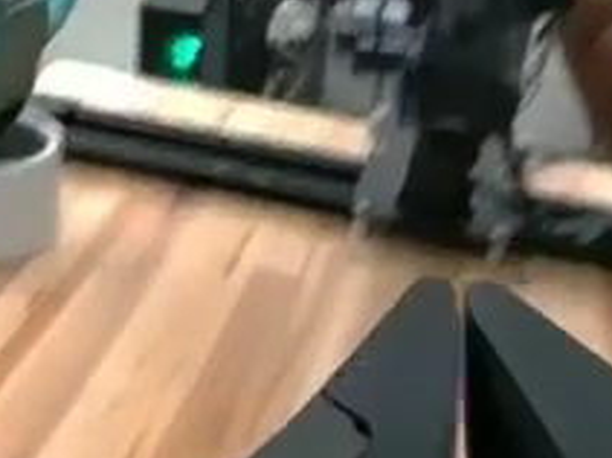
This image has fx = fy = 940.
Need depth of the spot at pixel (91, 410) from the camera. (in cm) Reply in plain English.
Measured from the camera, the spot at pixel (91, 410) is 56.3 centimeters away.
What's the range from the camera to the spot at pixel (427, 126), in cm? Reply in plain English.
The estimated depth of the spot at pixel (427, 126) from the camera is 73.0 centimeters.
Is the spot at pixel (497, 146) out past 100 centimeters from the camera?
no
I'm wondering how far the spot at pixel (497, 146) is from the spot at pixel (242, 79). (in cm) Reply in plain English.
The spot at pixel (497, 146) lies at a distance from the spot at pixel (242, 79) of about 147.8 centimeters.
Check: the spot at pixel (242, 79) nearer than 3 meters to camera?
yes
